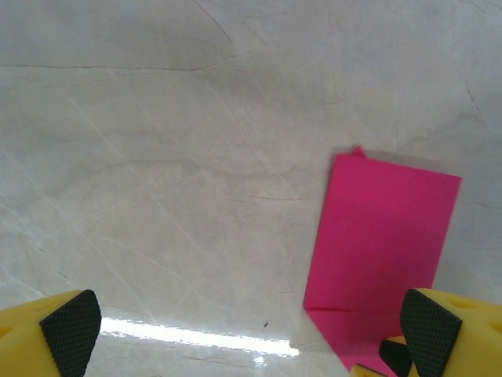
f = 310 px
Input: Does the end effector need a leftward or rightward shift to align with the paper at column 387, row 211?
Output: right
Input: if the hand moves 5 inches straight ahead, does it still fall short of the paper
Yes or no?
Output: No.
